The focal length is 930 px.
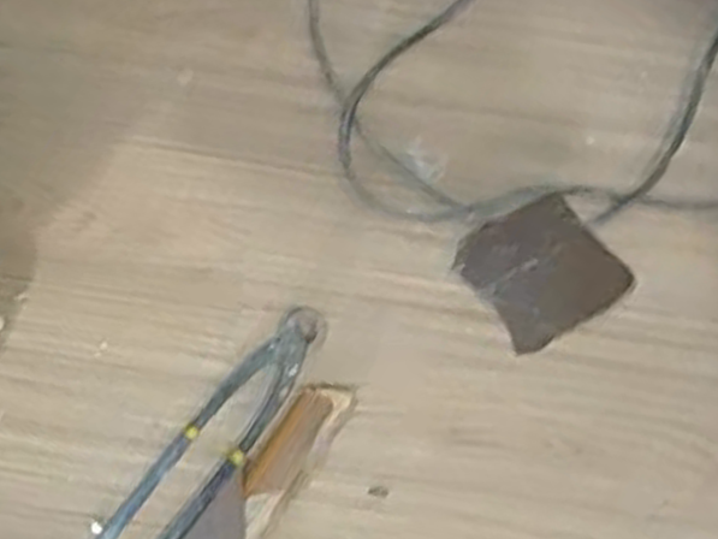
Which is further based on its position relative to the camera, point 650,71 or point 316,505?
point 650,71

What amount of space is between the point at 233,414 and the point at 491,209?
0.851ft

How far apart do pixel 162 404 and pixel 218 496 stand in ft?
0.255

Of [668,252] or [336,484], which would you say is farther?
[668,252]

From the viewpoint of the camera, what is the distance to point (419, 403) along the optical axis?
28.53 inches

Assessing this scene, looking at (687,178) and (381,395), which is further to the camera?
(687,178)

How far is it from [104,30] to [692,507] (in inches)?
22.99

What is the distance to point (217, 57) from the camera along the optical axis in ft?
2.463

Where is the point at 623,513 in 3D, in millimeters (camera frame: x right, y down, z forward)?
(192, 179, 735)

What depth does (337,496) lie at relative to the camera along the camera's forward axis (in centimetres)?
69.6

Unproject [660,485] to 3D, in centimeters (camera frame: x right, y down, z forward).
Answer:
(22.1, 15.9, 74.2)

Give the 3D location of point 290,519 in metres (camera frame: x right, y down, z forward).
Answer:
(-0.051, 0.179, 0.686)

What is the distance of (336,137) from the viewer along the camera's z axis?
2.481 ft

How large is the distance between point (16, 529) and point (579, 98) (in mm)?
559

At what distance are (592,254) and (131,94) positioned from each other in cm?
38.7

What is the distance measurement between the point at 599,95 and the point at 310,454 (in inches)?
15.02

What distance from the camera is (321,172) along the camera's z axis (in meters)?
0.747

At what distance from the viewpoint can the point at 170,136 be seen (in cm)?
73.1

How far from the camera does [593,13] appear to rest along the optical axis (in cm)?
81.5

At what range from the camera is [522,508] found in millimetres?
723

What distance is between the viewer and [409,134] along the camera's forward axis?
764 mm
